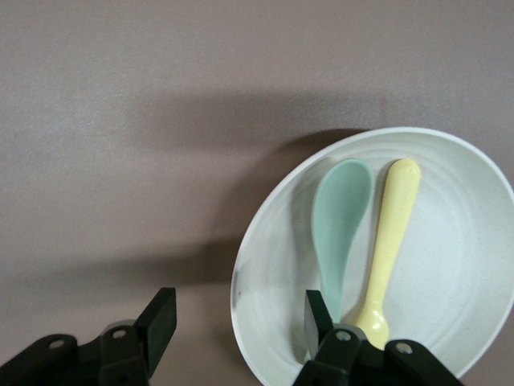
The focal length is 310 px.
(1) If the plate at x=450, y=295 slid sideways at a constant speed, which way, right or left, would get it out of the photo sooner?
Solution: Right
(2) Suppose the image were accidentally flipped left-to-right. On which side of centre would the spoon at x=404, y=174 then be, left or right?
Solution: Left
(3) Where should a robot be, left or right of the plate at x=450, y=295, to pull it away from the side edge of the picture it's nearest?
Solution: Left
